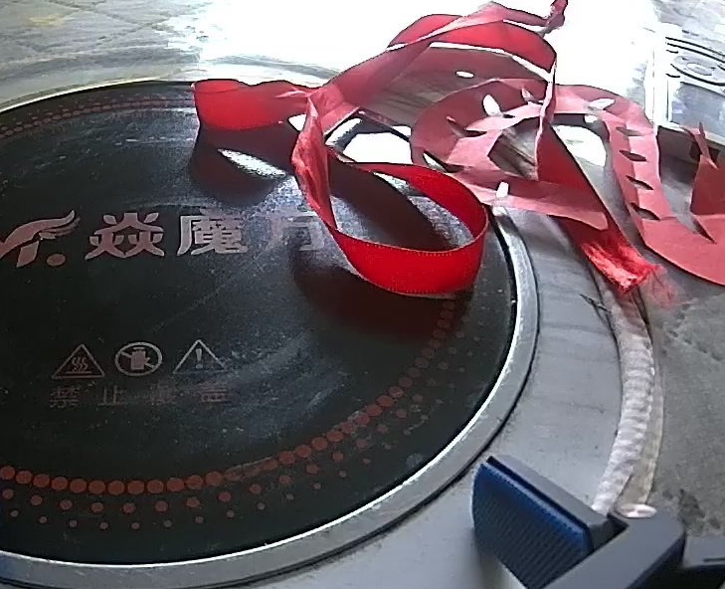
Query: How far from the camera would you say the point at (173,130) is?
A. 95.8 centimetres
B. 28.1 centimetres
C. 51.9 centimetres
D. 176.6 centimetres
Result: B
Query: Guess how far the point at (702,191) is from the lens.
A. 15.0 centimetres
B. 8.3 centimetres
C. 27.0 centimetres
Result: C
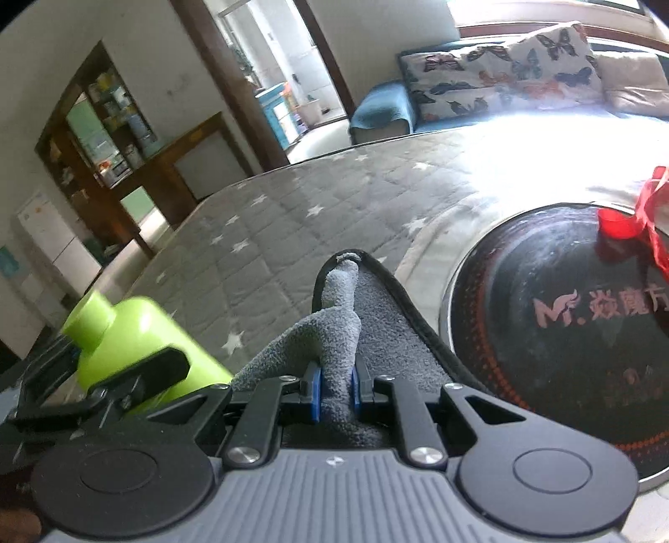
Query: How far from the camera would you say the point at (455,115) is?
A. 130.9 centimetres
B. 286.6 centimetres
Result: A
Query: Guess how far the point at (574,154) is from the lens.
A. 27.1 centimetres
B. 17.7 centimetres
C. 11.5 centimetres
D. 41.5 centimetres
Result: A
